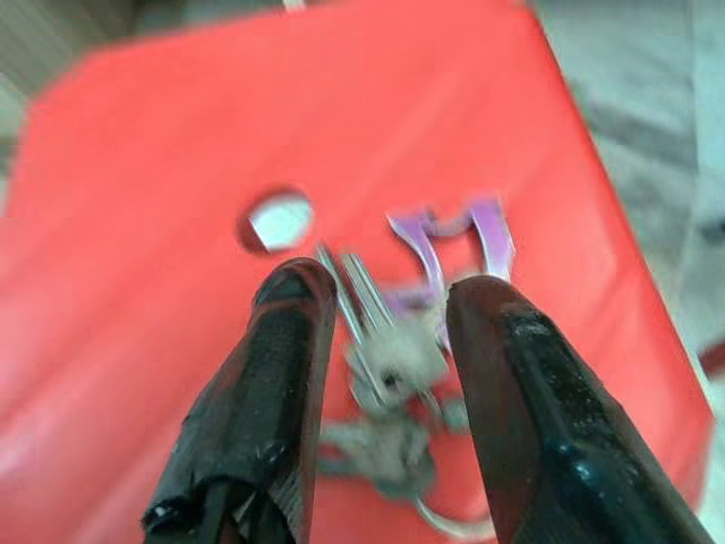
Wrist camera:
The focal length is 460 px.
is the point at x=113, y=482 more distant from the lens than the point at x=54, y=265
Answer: no
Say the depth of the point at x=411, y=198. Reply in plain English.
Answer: Looking through the camera, the point at x=411, y=198 is about 16.6 centimeters away.
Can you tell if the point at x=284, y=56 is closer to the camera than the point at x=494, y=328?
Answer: no
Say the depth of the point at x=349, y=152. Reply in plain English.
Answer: In camera coordinates, the point at x=349, y=152 has a depth of 18.0 centimeters.
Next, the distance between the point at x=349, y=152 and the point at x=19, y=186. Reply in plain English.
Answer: As the crow flies, the point at x=349, y=152 to the point at x=19, y=186 is 14.7 centimeters.
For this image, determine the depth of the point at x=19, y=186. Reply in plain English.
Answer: Looking through the camera, the point at x=19, y=186 is about 19.9 centimeters away.
